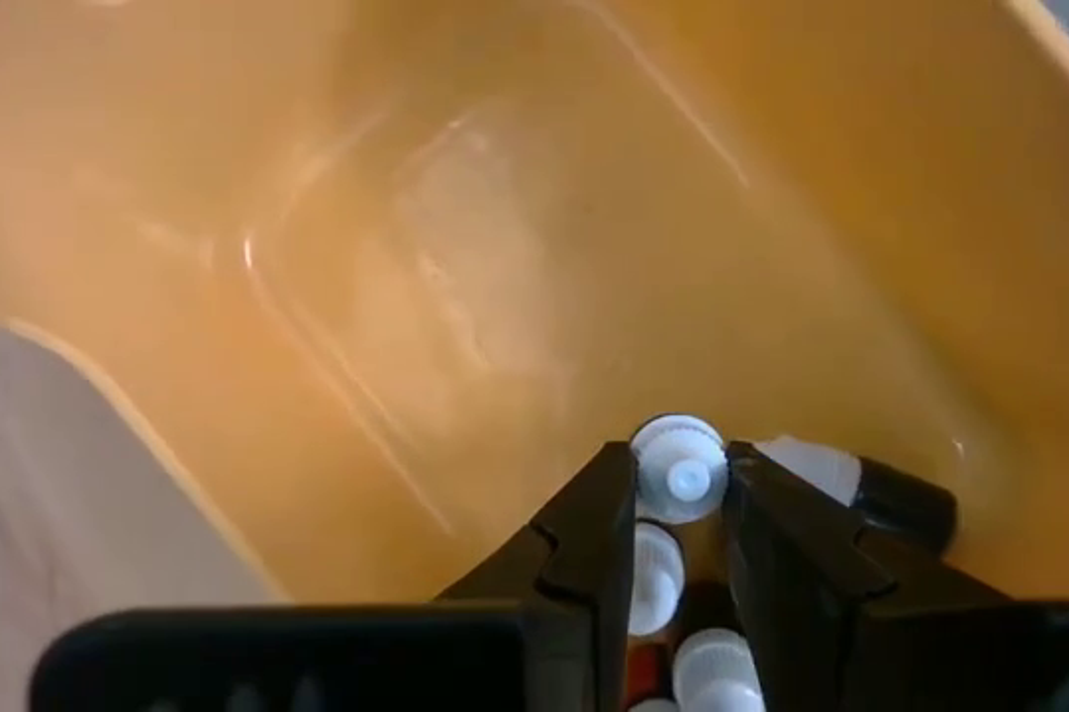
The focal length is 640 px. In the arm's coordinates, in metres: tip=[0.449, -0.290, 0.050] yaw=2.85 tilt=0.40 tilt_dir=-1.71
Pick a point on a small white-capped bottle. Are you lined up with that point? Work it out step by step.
Small white-capped bottle: pixel (676, 469)
Where the gripper would land: (684, 466)
Gap right in the image ≈ -0.001 m
Gap up in the image ≈ 0.001 m
Image right, in the arm's axes = (cos(yaw), sin(yaw)) = (cos(2.85), sin(2.85)) = (-0.958, 0.287)
Image up, in the arm's axes = (-sin(yaw), cos(yaw)) = (-0.287, -0.958)
Move = gap right × image right + gap up × image up = -0.001 × (-0.958, 0.287) + 0.001 × (-0.287, -0.958) = (0.001, -0.001) m
Target = tip + move = (0.449, -0.290) + (0.001, -0.001) = (0.450, -0.291) m
Length of the move = √(0.001² + (-0.001)²) = 0.001 m
Lined up (within 0.02 m)? 0.001 < 0.02, so yes
